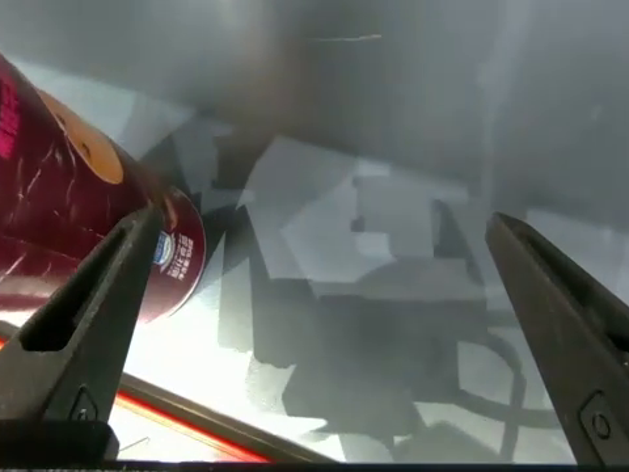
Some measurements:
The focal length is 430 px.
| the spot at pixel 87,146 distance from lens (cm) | 11.0 |
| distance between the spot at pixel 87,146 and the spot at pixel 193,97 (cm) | 10.7 |
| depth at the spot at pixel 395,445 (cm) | 16.0 |
